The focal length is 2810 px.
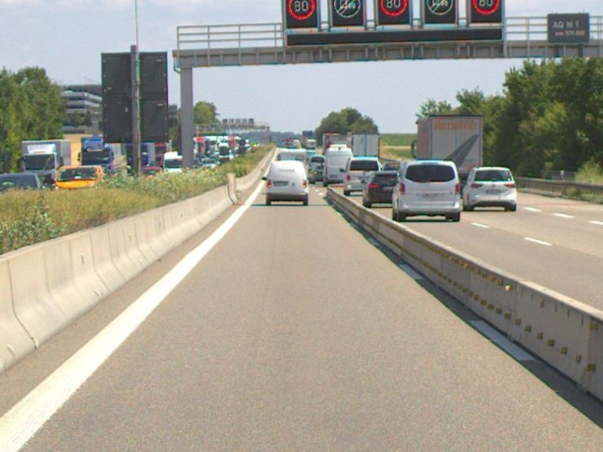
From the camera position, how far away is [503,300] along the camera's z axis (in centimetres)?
2882

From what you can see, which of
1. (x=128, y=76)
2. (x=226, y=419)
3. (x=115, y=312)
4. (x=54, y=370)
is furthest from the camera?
(x=128, y=76)

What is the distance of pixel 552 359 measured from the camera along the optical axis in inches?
908

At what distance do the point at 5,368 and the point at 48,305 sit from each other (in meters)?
5.00

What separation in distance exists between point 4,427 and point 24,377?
154 inches

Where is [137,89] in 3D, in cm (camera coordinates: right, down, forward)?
(-450, -372, 7689)

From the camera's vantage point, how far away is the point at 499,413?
18.0m

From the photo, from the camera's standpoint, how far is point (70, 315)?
26.2 metres

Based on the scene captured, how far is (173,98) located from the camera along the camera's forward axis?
7700 cm

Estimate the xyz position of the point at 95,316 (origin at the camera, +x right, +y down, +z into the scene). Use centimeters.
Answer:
(-208, 91, 2826)

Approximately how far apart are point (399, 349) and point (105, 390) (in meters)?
4.99

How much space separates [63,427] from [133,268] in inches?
762

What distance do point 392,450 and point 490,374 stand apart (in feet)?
19.6

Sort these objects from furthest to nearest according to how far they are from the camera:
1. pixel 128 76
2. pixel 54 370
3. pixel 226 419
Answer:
pixel 128 76
pixel 54 370
pixel 226 419

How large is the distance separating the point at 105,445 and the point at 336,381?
502 centimetres

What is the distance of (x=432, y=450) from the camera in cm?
1554

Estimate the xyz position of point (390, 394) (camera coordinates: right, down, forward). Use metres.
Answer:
(0.61, 1.15, 19.25)

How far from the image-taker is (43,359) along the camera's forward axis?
73.3 feet

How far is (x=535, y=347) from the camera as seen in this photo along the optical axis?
80.8ft

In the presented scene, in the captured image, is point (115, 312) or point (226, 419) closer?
point (226, 419)

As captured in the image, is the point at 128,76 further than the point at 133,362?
Yes

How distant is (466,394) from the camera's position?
63.0ft
